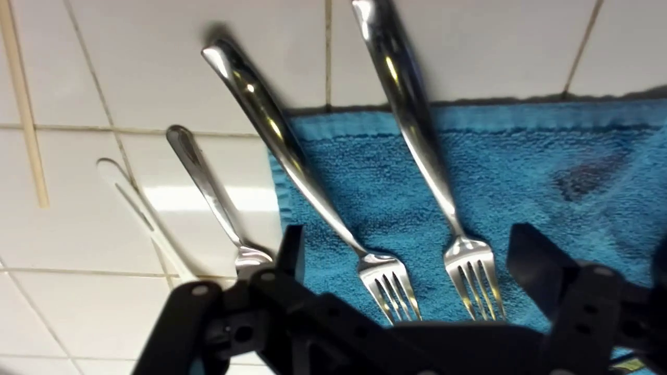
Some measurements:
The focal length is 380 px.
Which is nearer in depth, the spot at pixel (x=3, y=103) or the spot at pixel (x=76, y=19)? spot at pixel (x=76, y=19)
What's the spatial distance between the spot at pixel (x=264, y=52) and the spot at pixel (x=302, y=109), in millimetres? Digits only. 31
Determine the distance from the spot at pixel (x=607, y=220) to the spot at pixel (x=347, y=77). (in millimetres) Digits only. 162
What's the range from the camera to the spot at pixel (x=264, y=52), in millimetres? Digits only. 169
